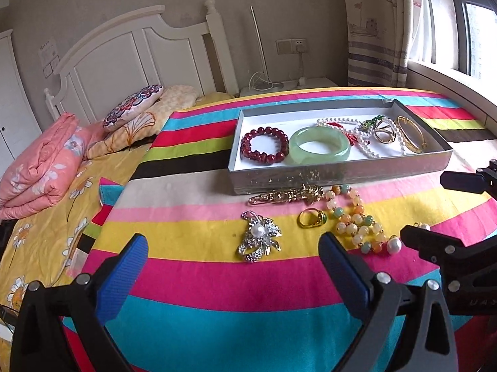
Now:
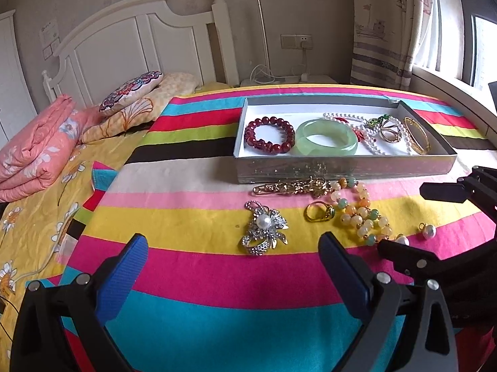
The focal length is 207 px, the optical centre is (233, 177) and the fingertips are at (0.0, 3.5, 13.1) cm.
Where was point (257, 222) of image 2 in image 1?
[252, 231]
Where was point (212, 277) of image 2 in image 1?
[211, 283]
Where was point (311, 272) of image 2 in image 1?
[303, 276]
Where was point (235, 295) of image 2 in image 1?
[233, 299]
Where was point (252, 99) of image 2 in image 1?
[248, 110]
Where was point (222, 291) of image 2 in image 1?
[220, 296]
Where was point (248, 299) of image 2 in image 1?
[245, 302]
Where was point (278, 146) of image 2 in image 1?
[272, 157]
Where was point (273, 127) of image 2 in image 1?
[269, 137]
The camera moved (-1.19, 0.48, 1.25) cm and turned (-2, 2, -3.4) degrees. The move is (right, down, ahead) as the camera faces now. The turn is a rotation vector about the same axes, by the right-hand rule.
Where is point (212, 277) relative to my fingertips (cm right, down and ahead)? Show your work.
In image 1: (211, 283)
Lens distortion: large, but it mostly cancels out here
Without the rotation = (211, 283) rotated by (2, -2, 3.4) degrees = (198, 273)
Parallax in x = 198 - 212 = -14 px
Pixels from centre = 198 - 233 = -35 px
Depth = (focal length * move right - pixels from centre * move ahead) / parallax = (207 * (-1.19) - (-35) * 1.25) / (-14) = (-246.33 - (-43.75)) / (-14) = -202.58 / (-14) = 14.5 cm
Right of the camera: about -1.6 cm
Down from the camera: about 7.7 cm
From the fingertips = (right, down, depth) - fingertips = (-1.6, 7.7, 14.5) - (0.0, 3.5, 13.1) = (-1.6, 4.2, 1.4) cm
Would closing now pinch that exact spot? no
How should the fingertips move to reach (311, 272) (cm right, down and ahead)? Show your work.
In image 1: (303, 276)
Lens distortion: large, but it mostly cancels out here
Without the rotation = (303, 276) rotated by (2, -2, 3.4) degrees = (288, 270)
Parallax in x = 288 - 311 = -23 px
Pixels from centre = 288 - 233 = 55 px
Depth = (focal length * move right - pixels from centre * move ahead) / parallax = (207 * (-1.19) - 55 * 1.25) / (-23) = (-246.33 - 68.75) / (-23) = -315.08 / (-23) = 13.7 cm
Right of the camera: about 5.9 cm
Down from the camera: about 7.2 cm
From the fingertips = (right, down, depth) - fingertips = (5.9, 7.2, 13.7) - (0.0, 3.5, 13.1) = (5.9, 3.7, 0.6) cm
Would closing now pinch that exact spot? no
